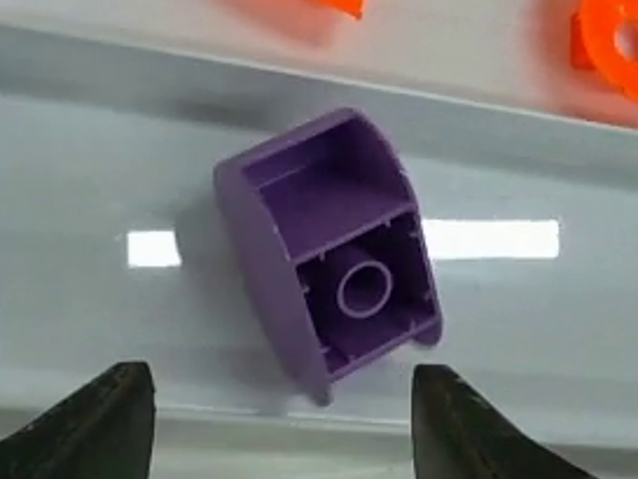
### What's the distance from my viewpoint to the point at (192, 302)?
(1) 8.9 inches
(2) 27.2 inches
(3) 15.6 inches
(1) 8.9 inches

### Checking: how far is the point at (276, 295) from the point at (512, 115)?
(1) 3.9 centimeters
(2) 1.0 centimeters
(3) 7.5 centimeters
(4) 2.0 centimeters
(3) 7.5 centimeters

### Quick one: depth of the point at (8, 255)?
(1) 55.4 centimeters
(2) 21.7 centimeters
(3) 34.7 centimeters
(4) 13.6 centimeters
(2) 21.7 centimeters

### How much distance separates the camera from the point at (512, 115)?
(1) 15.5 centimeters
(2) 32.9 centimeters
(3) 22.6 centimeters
(3) 22.6 centimeters

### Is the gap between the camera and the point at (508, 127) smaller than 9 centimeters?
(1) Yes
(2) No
(2) No

